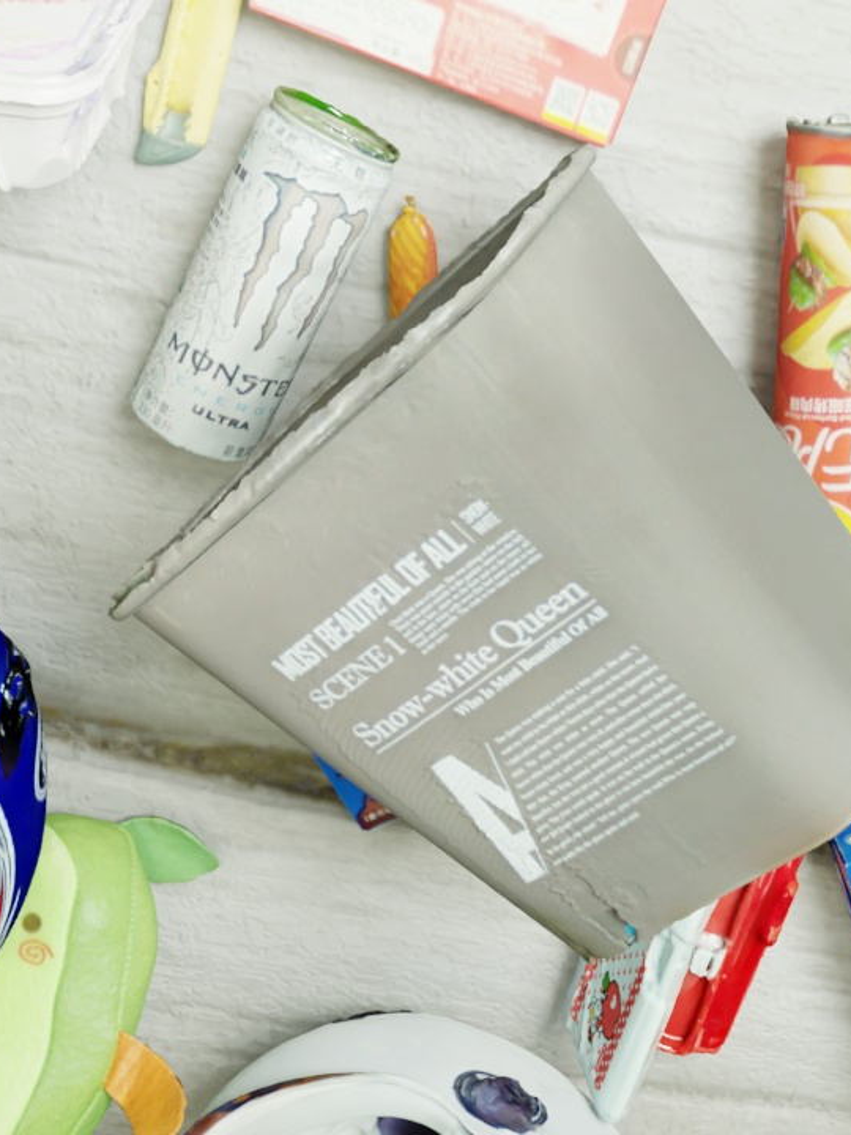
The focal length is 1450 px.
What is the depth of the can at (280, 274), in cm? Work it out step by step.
Edges: (342, 113), (178, 447)
Actual size ≈ 15.3 cm
Size in the image = sqrt((342 - 178)^2 + (447 - 113)^2) = 372 px
Distance = focal length * actual size / size in the image = 1450 * 15.3 / 372 = 59.6 cm
